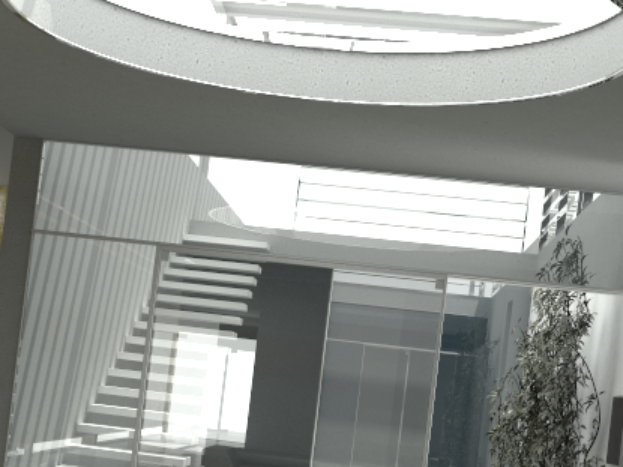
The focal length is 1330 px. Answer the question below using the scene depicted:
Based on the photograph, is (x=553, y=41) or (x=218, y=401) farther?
(x=218, y=401)

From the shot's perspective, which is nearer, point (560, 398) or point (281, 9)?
point (281, 9)

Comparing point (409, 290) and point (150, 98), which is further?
point (409, 290)

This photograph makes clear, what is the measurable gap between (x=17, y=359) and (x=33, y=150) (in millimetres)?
1327

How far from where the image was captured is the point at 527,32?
599 centimetres

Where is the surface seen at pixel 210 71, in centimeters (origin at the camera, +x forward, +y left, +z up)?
(634, 48, 76)

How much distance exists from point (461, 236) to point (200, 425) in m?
1.96

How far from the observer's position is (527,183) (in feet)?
26.9

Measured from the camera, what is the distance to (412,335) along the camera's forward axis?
8.09 m

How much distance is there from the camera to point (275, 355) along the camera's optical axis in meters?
8.12

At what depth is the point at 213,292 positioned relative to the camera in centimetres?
819

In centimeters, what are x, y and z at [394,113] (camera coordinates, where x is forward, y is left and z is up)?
(660, -40, 58)

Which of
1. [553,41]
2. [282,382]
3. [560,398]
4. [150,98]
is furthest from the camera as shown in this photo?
[560,398]

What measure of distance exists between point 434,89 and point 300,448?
106 inches

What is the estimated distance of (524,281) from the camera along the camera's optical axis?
8.08m

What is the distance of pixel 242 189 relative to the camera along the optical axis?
830 cm

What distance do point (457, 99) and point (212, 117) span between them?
4.99ft

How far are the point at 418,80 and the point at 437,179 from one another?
196 centimetres

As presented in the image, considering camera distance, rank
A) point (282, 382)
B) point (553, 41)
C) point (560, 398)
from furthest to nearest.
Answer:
point (560, 398) > point (282, 382) > point (553, 41)

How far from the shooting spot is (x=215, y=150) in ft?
26.9

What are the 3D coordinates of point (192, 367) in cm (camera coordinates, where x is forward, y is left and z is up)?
(814, 73, -82)

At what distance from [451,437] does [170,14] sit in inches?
343

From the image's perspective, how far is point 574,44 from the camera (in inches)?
228
